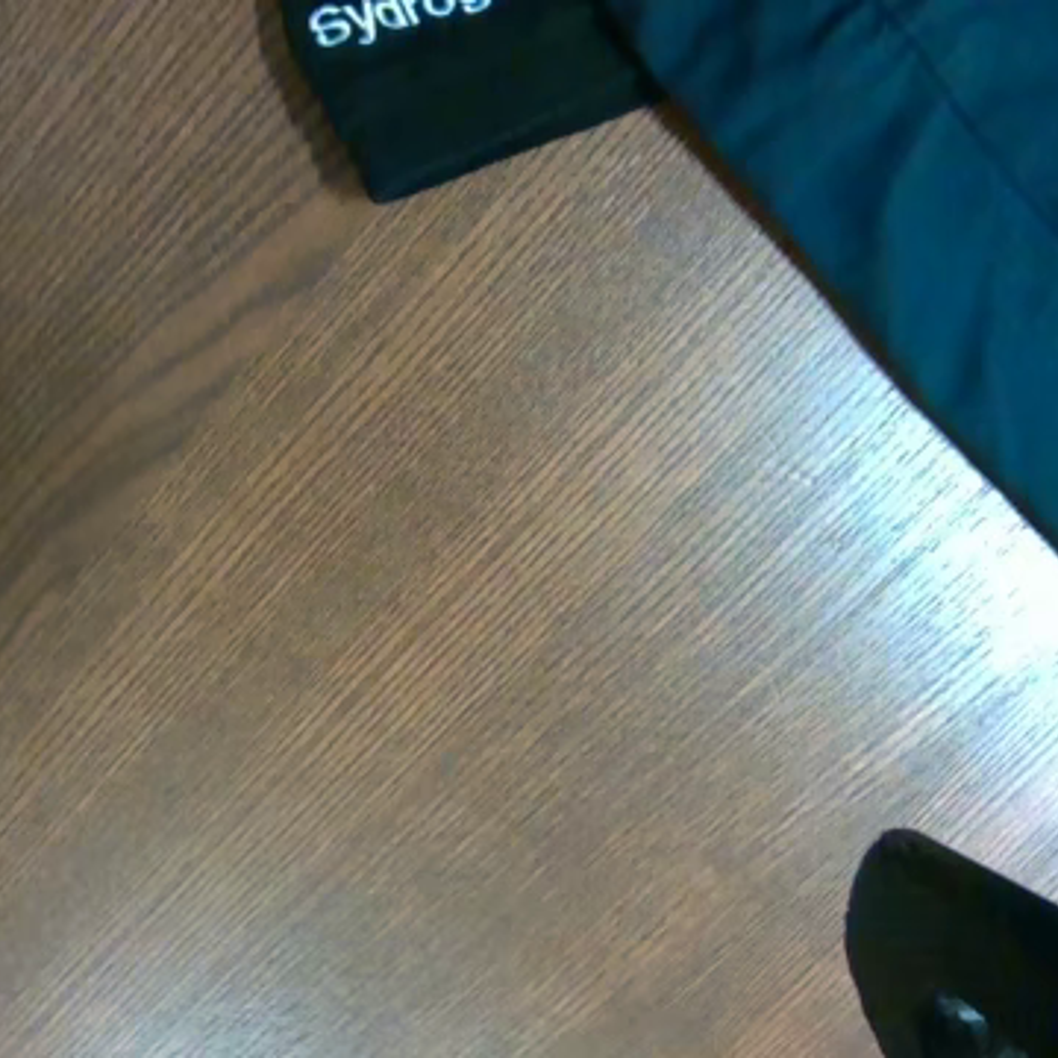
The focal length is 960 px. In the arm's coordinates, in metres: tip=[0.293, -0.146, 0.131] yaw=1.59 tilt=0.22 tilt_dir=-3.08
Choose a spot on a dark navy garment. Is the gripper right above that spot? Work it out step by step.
Dark navy garment: pixel (1047, 171)
Spot straight below the gripper: (417, 547)
Error right in the picture: about 0.141 m
Error up in the picture: about 0.087 m
Picture right, in the arm's axes = (cos(yaw), sin(yaw)) = (cos(1.59), sin(1.59)) = (-0.019, 1.000)
Picture up, in the arm's axes = (-sin(yaw), cos(yaw)) = (-1.000, -0.019)
Move = error right * picture right + error up * picture up = 0.141 * (-0.019, 1.000) + 0.087 * (-1.000, -0.019) = (-0.090, 0.139) m
Goal = tip + move = (0.293, -0.146) + (-0.090, 0.139) = (0.203, -0.007) m
Distance to move = sqrt((-0.090)^2 + 0.139^2) = 0.166 m
Lined up (within 0.02 m)? 0.166 >= 0.02, so no
